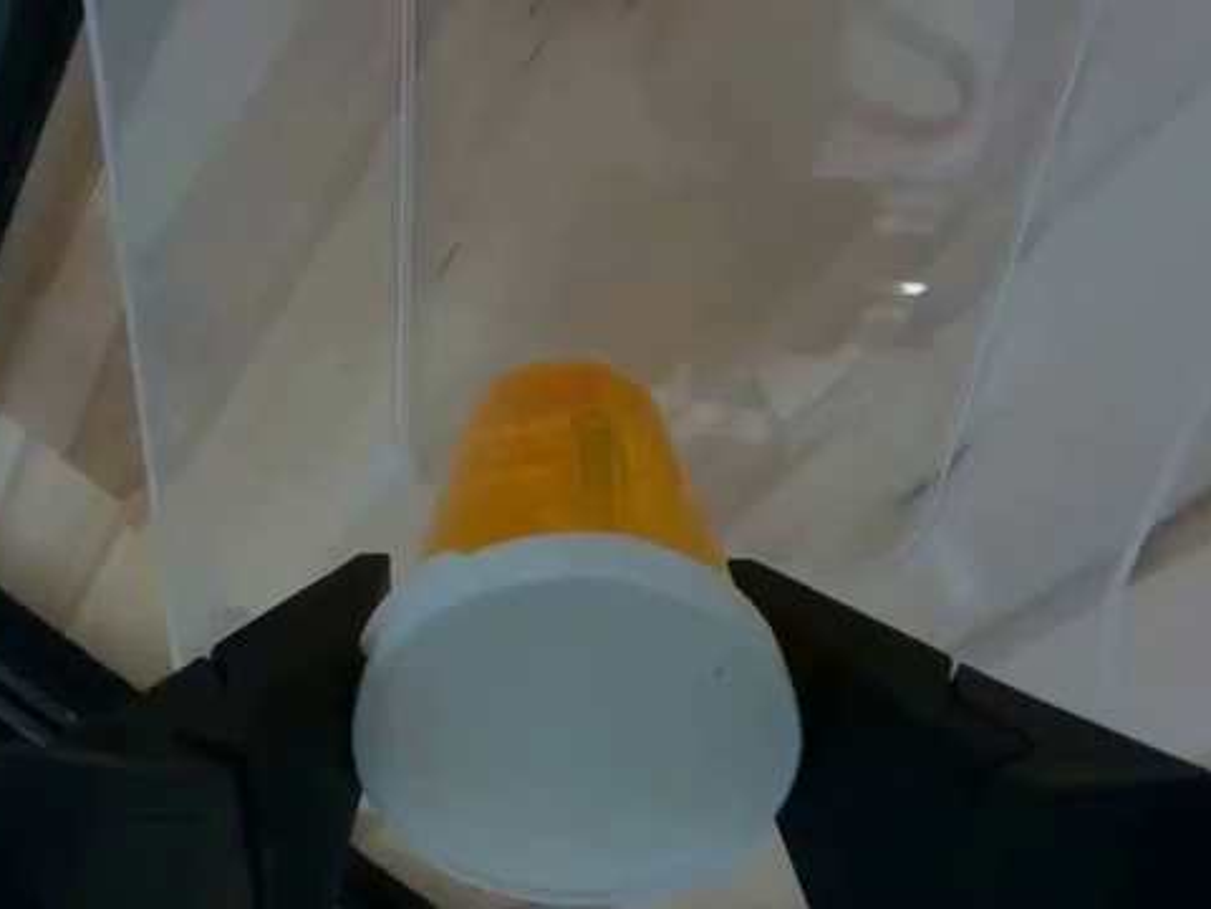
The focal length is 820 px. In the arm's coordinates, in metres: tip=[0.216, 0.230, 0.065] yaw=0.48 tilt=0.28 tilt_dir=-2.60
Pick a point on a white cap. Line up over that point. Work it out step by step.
White cap: at (581, 741)
Where the gripper would land: (571, 602)
Gap right in the picture ≈ 0.009 m
Gap up in the picture ≈ 0.008 m, ignoring height (the point only appears below the landing spot because of the viewpoint)
Picture right, in the arm's axes = (cos(yaw), sin(yaw)) = (cos(0.48), sin(0.48)) = (0.887, 0.462)
Picture up, in the arm's axes = (-sin(yaw), cos(yaw)) = (-0.462, 0.887)
Move = gap right × picture right + gap up × picture up = 0.009 × (0.887, 0.462) + 0.008 × (-0.462, 0.887) = (0.004, 0.011) m
Goal = tip + move = (0.216, 0.230) + (0.004, 0.011) = (0.220, 0.241) m
Length of the move = √(0.004² + 0.011²) = 0.012 m
Lined up already (within 0.02 m)? 0.012 < 0.02, so yes
